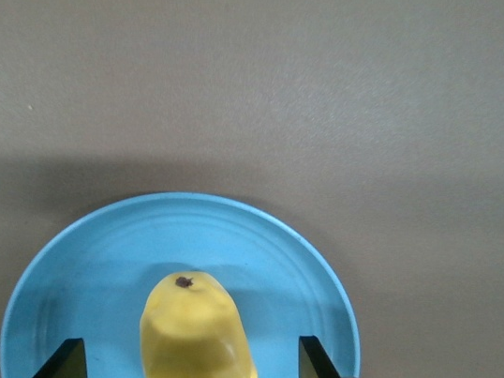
[request] Which vertical rule-of-thirds line is the plate seen at x=84, y=280 farther from: left or right?
[reply] right
[request] On a centred gripper, which side is a bumper pad against the plate seen at x=84, y=280 least needed, left or right?
[reply] right
